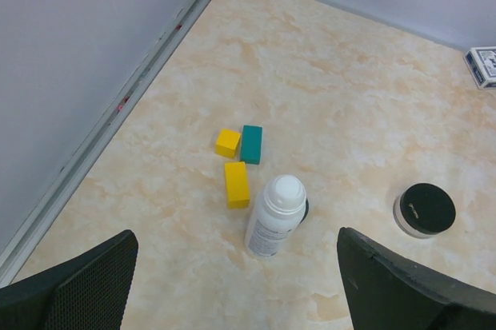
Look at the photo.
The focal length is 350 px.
Query: Which of the teal block at 251,139 or the black round compact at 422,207 survives longer if the picture is cropped downward from its top? Return JSON.
Result: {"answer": "the black round compact"}
Query: To widen the gap between the teal block at 251,139 and the black round compact by moving only the black round compact, should it be shoved right or left in the image? Return JSON.
Result: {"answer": "right"}
Query: Which side of the black round compact is the midpoint between the white bottle at 277,216 and the black round compact, right or left? Return JSON.
Result: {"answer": "left"}
